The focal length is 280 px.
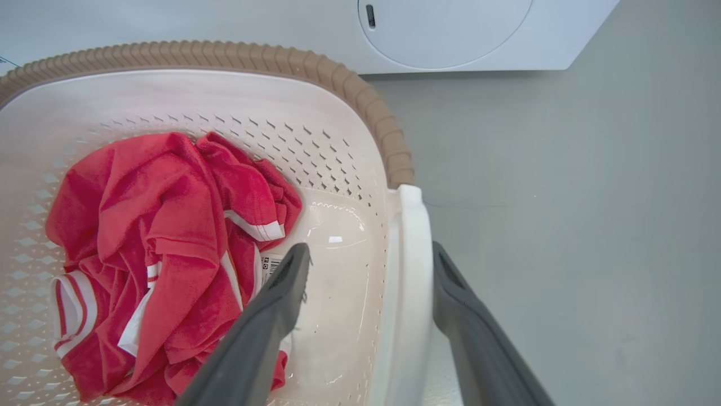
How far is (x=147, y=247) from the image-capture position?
18.7 centimetres

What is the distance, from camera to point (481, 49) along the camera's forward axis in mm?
212

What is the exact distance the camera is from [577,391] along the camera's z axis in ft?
0.650

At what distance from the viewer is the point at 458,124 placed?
246 mm

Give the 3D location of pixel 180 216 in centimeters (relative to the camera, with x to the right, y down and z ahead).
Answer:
(-12.1, -0.6, 18.5)

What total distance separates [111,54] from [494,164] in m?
0.261

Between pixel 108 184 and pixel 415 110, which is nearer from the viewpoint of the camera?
pixel 108 184

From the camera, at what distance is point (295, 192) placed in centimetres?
23.7

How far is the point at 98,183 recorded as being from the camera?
0.195 meters

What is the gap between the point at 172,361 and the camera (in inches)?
7.45

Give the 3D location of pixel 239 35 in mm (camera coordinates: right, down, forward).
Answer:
(-89, -138, 199)

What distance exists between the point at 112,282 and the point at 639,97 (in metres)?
0.435

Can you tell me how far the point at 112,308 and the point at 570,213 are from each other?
0.353 meters

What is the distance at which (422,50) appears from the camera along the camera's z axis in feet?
0.703

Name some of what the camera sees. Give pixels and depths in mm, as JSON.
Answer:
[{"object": "white washing machine", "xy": [450, 34], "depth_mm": 199}]

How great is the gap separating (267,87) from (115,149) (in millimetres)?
132

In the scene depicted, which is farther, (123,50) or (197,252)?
(197,252)
